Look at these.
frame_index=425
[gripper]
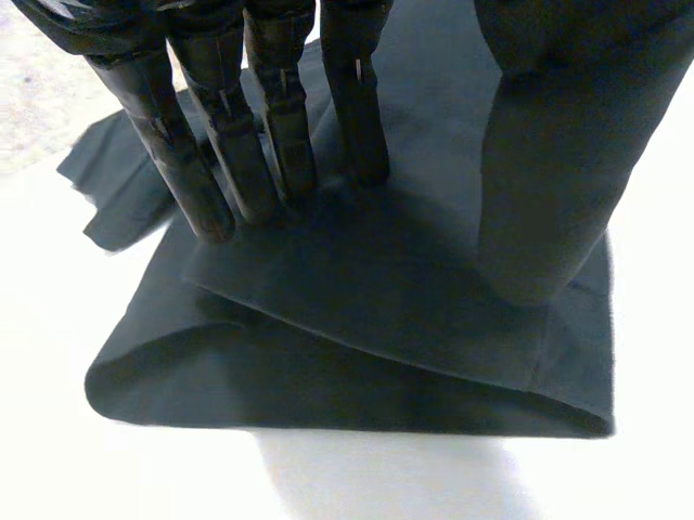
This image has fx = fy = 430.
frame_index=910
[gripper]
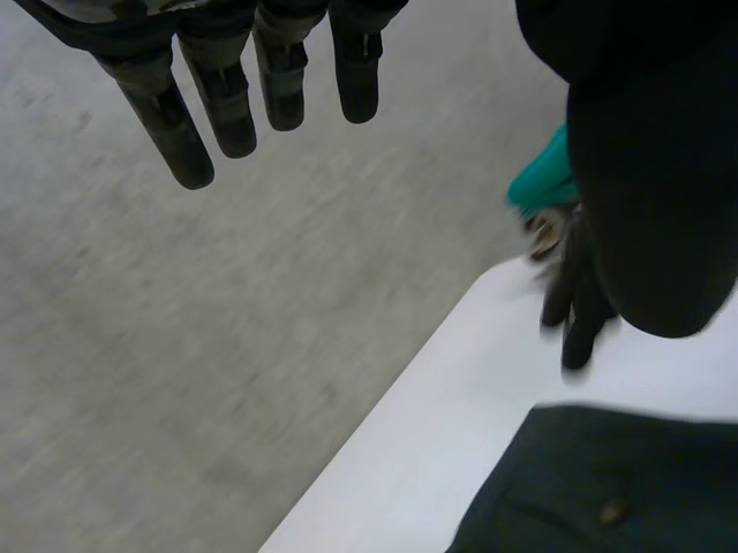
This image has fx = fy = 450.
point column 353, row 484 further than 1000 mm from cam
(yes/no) no
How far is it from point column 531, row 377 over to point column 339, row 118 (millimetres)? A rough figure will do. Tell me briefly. It comes to 574 mm.
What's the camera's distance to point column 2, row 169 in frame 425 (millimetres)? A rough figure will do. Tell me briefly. Point column 2, row 169 in frame 425 sits about 623 mm away.
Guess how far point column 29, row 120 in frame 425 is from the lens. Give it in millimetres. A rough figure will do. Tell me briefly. I'd estimate 614 mm.
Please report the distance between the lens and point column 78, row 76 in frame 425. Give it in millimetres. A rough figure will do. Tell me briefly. Looks like 620 mm.
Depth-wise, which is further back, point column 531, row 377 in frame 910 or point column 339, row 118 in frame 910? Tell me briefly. Point column 339, row 118 in frame 910 is further.
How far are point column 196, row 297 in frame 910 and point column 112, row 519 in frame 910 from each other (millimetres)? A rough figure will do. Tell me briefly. I'd say 272 mm.
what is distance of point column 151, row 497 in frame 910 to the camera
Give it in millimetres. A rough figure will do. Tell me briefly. It's about 526 mm away.
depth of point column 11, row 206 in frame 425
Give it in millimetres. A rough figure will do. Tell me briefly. 471 mm or so.
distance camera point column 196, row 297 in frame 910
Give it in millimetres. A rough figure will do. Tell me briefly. I'd say 610 mm.
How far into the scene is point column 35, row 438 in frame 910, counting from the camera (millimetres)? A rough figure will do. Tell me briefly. Approximately 480 mm.
